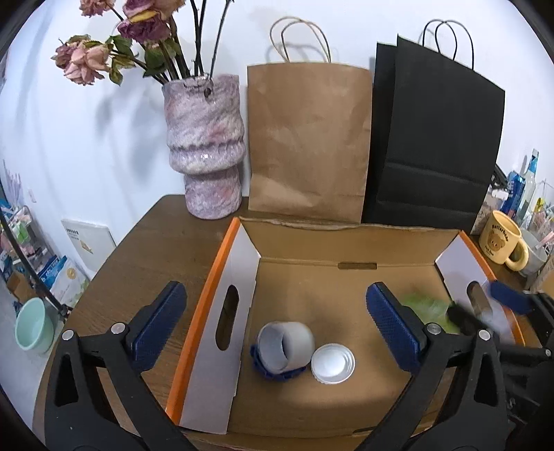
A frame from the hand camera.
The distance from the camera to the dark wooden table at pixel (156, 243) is 0.313m.
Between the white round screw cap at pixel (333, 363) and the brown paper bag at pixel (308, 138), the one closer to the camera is the white round screw cap.
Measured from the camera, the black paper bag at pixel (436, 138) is 0.239m away.
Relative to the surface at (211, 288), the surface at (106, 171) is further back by 0.295m.
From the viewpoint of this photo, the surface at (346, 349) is 0.165m away.
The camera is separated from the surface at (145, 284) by 0.242m.
